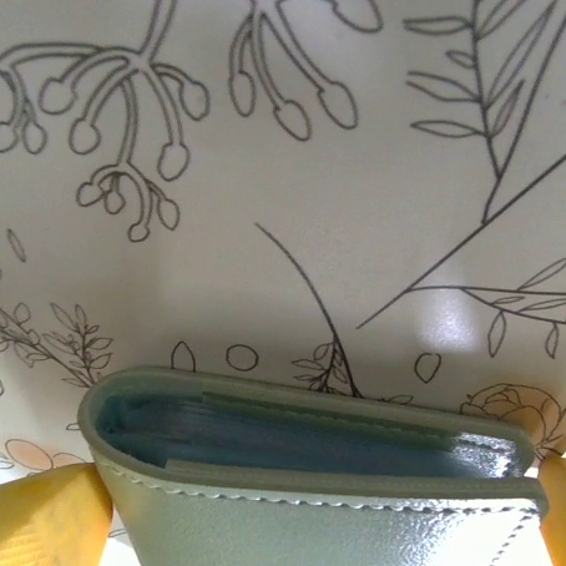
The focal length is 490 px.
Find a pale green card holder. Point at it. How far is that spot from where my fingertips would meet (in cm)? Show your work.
Where the fingertips would meet: at (324, 484), depth ≈ 9.3 cm
Pale green card holder: at (254, 489), depth ≈ 7.1 cm
Forward = object depth - fingertip depth = 7.1 - 9.3 = -2.2 cm
Right of the fingertips ≈ -1.0 cm
Down from the fingertips ≈ -0.8 cm
Distance = √(forward² + right² + down²) = √((-2.2)² + (-1.0)² + (-0.8)²) = 2.5 cm
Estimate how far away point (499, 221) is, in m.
0.060
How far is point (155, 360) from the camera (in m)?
0.086
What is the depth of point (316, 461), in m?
0.080
